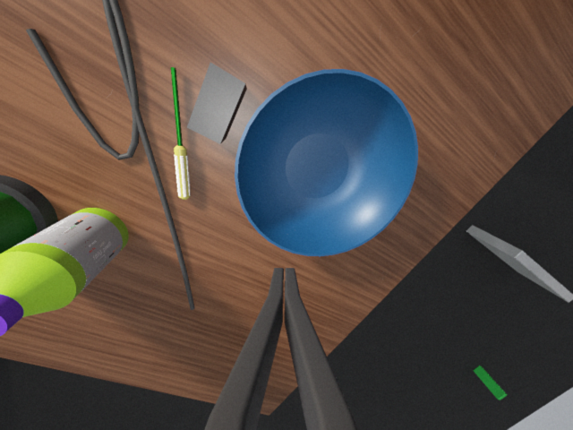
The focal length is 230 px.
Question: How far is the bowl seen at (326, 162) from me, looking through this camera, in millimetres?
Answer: About 278 millimetres.

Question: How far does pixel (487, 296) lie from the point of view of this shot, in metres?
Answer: About 1.760 metres.

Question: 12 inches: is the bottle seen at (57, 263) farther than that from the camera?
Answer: No.

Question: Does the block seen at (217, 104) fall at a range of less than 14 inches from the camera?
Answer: Yes.

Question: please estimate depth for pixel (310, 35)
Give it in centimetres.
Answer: About 22.8 centimetres.

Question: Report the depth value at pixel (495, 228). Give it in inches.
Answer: About 58.7 inches.

